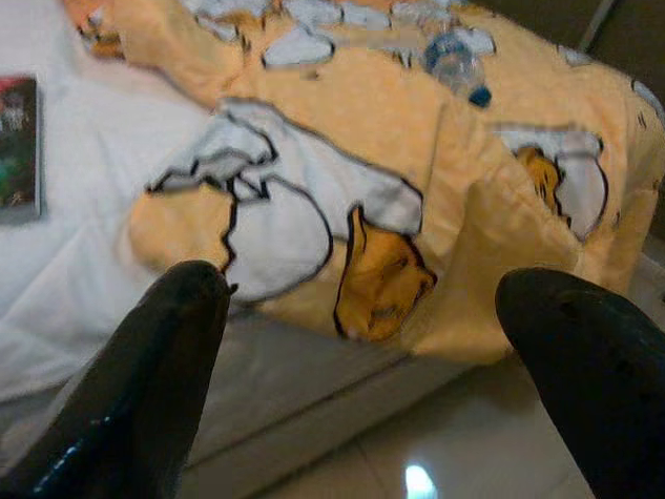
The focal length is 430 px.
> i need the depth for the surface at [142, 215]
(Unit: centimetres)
33.9 centimetres
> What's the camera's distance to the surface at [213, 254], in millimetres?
344 millimetres
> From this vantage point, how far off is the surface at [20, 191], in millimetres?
330 millimetres
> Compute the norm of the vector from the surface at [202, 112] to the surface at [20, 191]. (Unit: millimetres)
187 millimetres
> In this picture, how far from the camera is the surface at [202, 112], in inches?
17.7 inches
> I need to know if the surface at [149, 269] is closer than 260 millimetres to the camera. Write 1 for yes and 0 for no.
0
